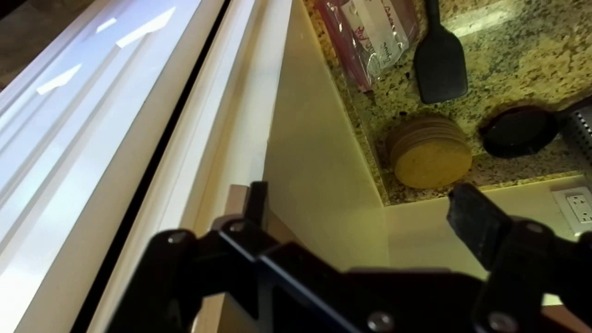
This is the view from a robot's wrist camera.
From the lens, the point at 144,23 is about 24.1 in away.
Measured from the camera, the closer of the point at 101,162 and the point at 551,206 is the point at 101,162.
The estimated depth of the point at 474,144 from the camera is 33.9 in.
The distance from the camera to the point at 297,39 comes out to 18.2 in.
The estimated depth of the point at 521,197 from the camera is 31.7 in.
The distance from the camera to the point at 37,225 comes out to 11.7 in.
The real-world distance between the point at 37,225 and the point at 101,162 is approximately 2.9 in.
